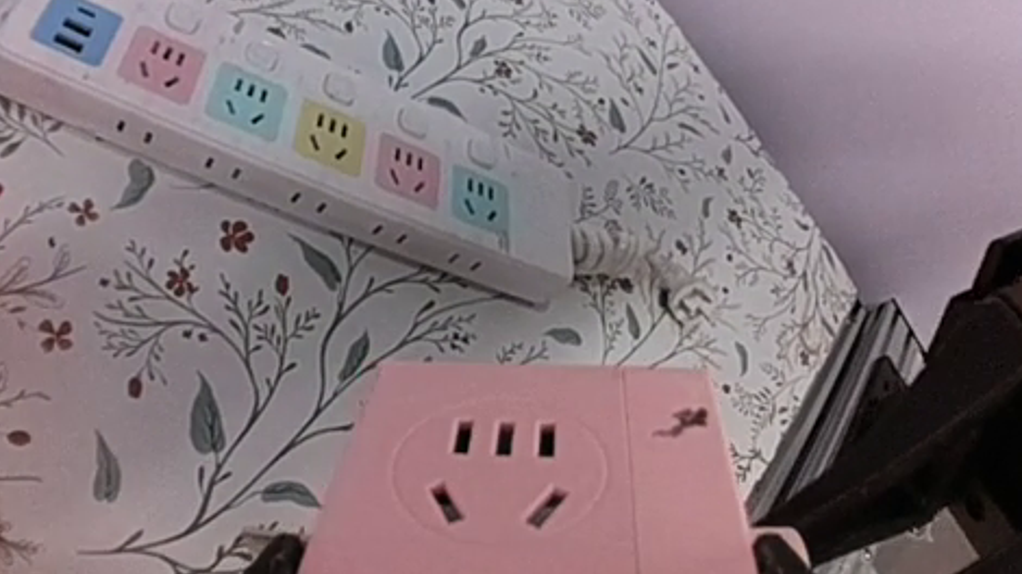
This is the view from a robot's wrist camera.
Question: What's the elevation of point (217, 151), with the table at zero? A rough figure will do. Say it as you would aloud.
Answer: Twenty-five millimetres

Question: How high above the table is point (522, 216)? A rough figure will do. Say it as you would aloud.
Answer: Thirty-one millimetres

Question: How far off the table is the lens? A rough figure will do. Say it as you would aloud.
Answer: Two hundred seventy-six millimetres

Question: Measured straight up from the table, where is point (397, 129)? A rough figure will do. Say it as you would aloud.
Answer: Thirty millimetres

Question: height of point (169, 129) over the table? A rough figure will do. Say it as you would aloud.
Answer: Twenty-six millimetres

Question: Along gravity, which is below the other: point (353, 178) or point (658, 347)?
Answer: Point (658, 347)

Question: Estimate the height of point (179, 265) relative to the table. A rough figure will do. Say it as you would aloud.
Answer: Zero millimetres

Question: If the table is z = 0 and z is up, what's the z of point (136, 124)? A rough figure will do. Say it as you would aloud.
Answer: Twenty-two millimetres

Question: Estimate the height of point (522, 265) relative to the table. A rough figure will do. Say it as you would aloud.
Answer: Twenty-seven millimetres

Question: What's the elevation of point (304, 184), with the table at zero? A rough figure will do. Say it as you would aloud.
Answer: Twenty-seven millimetres

